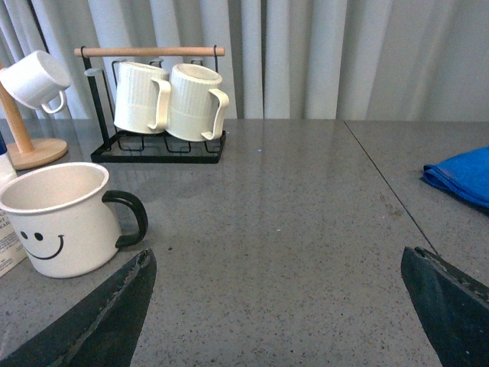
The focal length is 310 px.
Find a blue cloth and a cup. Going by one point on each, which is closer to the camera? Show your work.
Blue cloth: pixel (461, 177), depth ≈ 40.7 cm
Cup: pixel (57, 219), depth ≈ 24.7 cm
Comparison: 24.7 < 40.7
Closer: cup
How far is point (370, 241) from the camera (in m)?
0.33
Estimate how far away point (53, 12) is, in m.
0.59
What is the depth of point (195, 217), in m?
0.37
